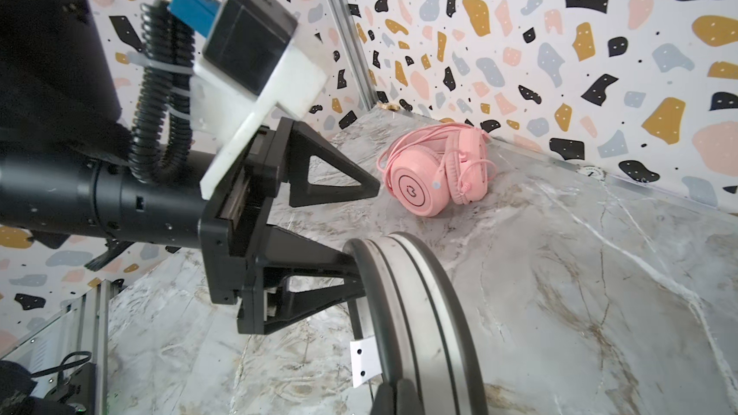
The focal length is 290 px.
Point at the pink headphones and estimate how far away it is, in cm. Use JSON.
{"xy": [435, 168], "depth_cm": 40.0}
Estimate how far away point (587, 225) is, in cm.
37.8
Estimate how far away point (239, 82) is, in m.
0.127
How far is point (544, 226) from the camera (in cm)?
39.5
